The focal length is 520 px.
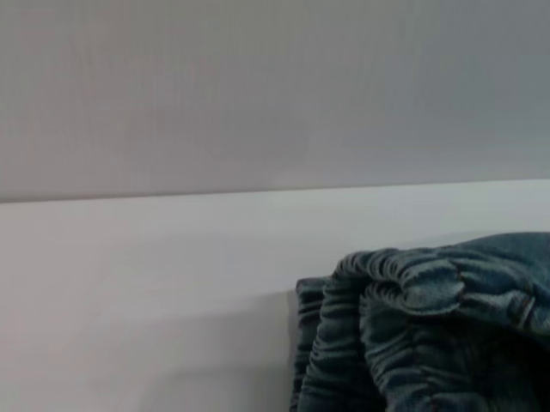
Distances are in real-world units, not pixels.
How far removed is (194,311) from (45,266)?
0.085 metres

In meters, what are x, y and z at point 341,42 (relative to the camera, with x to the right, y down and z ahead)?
(0.036, -0.082, 0.261)

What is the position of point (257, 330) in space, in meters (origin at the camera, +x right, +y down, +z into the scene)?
(-0.006, 0.062, 0.266)

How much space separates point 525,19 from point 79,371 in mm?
276

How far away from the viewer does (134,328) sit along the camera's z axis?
261 millimetres

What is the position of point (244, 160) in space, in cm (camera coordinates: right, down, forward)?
(-1.5, -2.9, 31.5)

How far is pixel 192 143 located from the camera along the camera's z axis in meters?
0.300

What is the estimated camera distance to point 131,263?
0.944 ft

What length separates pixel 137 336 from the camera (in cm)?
25.8

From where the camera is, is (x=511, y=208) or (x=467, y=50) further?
(x=511, y=208)

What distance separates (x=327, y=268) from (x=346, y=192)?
0.064m

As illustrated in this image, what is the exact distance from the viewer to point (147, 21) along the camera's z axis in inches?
9.42

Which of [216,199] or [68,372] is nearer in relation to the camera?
[68,372]

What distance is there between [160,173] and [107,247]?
0.054m

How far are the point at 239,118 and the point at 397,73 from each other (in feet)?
0.289

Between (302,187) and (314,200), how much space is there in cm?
1.4

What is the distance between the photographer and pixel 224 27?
246 mm

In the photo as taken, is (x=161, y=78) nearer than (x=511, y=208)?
Yes

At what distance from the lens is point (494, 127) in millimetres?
322

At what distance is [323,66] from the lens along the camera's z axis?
0.270m

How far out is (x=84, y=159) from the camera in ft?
0.984
